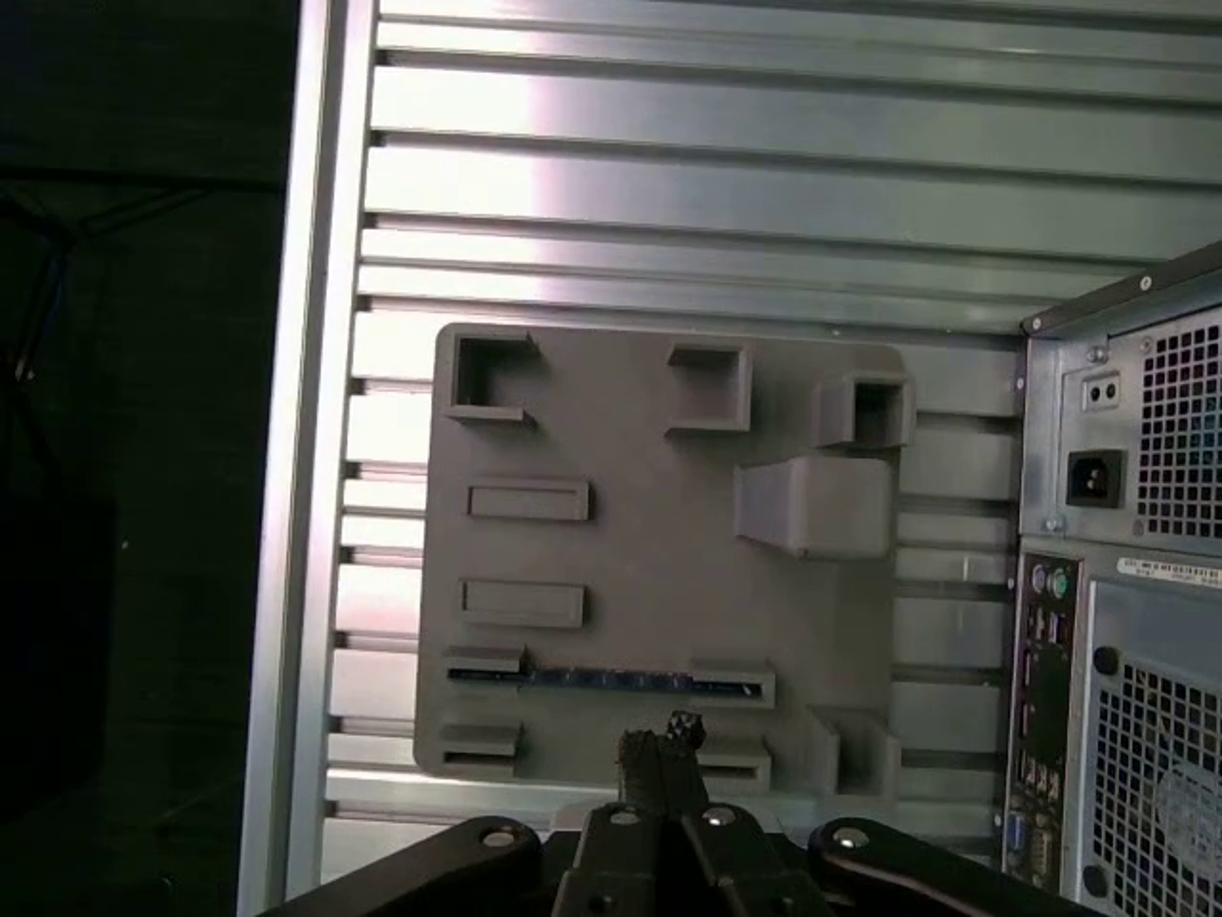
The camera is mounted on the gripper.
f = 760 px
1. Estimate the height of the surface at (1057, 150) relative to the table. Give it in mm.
0
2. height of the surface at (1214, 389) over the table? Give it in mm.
99
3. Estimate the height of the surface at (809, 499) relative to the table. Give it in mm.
145
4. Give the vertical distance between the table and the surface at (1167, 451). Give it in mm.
81
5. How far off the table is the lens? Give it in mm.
356
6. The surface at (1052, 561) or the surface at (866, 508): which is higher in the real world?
surface at (866, 508)
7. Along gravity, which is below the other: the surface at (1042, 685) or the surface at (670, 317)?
surface at (670, 317)
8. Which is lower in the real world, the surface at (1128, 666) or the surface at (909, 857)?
surface at (1128, 666)
